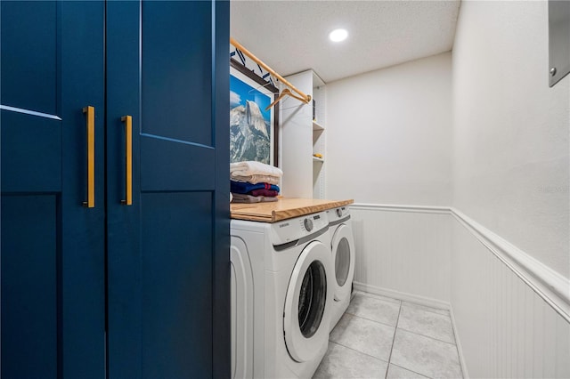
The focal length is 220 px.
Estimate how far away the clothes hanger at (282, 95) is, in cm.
194.3
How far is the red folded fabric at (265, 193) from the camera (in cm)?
163.6
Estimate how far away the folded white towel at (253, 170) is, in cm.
148.4
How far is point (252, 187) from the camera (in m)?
1.530
